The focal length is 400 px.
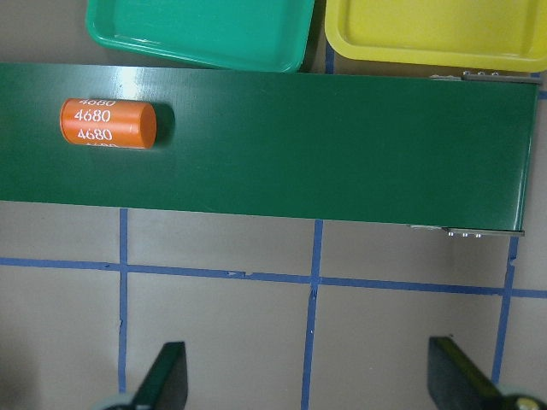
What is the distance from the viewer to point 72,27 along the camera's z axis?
478mm

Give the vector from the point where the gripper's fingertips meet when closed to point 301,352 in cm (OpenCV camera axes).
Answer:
(2.2, 13.3, 35.4)

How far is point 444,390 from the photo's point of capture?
0.131m

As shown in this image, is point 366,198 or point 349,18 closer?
point 366,198

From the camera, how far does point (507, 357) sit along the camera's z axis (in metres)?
0.501

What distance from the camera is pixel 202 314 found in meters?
0.514

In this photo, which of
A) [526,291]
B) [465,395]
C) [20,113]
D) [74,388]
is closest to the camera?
[465,395]

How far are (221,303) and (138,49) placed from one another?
1.053 feet

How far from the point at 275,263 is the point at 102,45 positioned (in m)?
0.328

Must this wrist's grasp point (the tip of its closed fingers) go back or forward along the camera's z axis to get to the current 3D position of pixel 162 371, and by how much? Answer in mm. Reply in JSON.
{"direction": "back", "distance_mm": 38}

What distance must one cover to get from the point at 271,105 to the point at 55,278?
1.191 feet

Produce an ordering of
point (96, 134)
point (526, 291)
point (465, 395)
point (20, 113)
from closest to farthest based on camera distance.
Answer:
1. point (465, 395)
2. point (96, 134)
3. point (20, 113)
4. point (526, 291)

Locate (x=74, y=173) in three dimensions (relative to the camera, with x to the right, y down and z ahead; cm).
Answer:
(-21.5, -3.4, 42.7)

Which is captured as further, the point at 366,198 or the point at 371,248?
the point at 371,248

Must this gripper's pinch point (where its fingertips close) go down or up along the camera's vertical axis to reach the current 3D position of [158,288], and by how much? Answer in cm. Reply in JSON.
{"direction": "down", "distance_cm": 5.0}

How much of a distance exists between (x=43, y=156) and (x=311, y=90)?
0.294 meters

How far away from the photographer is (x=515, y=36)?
451 millimetres

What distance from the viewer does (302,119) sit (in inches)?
16.02

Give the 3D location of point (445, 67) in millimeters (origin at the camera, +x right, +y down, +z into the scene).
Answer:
(197, -160, 458)

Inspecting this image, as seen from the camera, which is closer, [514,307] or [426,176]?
[426,176]

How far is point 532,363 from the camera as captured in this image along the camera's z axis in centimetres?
50.0

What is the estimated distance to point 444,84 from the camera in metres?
0.396

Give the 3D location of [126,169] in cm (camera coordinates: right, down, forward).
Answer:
(-15.9, -3.8, 42.4)

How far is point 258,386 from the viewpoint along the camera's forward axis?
0.523m

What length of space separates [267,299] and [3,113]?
36.7 centimetres

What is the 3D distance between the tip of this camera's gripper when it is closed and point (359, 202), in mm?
270

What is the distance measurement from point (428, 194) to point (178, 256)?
307 millimetres
